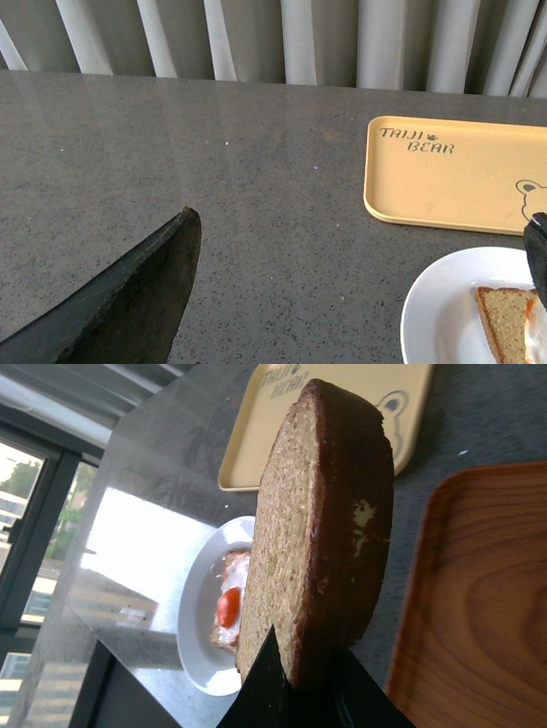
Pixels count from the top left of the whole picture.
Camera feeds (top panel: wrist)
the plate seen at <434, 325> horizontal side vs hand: Right
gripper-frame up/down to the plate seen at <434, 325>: Down 0.22 metres
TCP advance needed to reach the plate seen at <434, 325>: 0.12 metres
